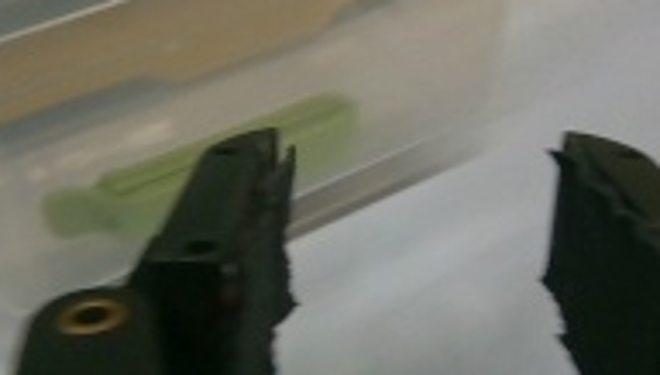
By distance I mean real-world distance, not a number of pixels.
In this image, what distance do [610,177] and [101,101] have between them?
0.261 ft

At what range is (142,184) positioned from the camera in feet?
0.458

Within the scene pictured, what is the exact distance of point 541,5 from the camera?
239 millimetres

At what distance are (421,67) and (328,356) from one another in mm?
63

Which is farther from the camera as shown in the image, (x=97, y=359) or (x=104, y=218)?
(x=104, y=218)

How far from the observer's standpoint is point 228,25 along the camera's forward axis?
124 millimetres

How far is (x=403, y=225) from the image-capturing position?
180mm

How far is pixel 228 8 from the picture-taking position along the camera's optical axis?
12.2cm

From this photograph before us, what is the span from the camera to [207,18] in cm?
12.1

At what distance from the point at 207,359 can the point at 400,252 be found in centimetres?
10.1

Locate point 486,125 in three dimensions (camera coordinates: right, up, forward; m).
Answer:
(0.043, 0.017, 0.202)

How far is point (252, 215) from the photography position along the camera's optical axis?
0.086m

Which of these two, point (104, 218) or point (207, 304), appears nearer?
point (207, 304)

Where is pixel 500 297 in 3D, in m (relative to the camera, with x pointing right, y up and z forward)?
(0.038, -0.024, 0.164)

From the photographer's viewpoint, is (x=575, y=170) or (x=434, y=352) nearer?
(x=575, y=170)

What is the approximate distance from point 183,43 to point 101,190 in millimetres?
33

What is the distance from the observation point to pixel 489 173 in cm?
19.0

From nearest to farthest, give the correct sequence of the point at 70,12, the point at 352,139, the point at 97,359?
the point at 97,359, the point at 70,12, the point at 352,139

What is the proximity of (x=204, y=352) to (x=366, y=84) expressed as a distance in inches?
3.34

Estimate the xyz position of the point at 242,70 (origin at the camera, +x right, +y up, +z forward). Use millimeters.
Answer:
(-16, 21, 133)

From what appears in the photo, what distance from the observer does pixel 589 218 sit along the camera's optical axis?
3.58 inches

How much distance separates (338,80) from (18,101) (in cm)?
5.9

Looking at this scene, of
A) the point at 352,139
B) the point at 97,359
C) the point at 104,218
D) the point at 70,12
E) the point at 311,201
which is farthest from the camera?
the point at 311,201
